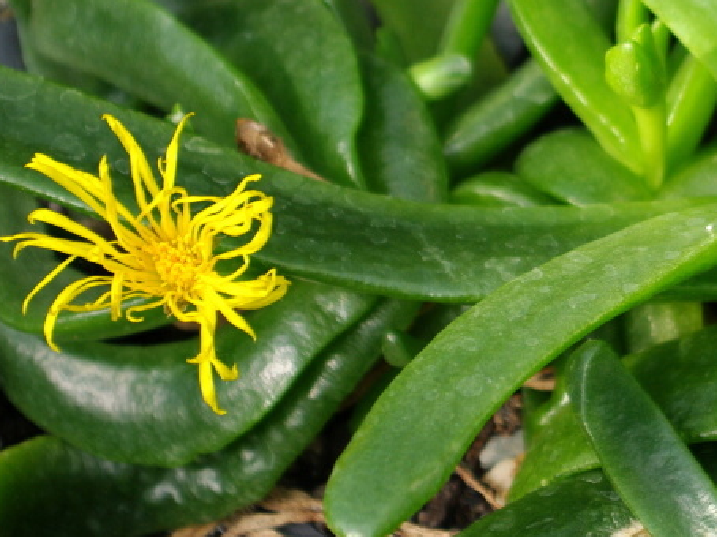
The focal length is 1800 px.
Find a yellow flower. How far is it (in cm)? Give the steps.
Pixel: (160, 250)
Opposite edges: (30, 168), (270, 304)
Size in pixels = sqrt((270 - 30)**2 + (304 - 168)**2) = 276 px
Actual size ~ 4.4 cm
Distance from the camera = focal length * actual size / size in pixels = 1800 * 4.4 / 276 = 28.7 cm
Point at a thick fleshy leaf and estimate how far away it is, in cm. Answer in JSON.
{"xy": [78, 139], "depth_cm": 30.3}
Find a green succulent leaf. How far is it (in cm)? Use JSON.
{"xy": [533, 345], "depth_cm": 27.1}
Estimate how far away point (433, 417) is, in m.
0.264
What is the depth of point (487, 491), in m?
0.321
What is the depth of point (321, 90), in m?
0.325
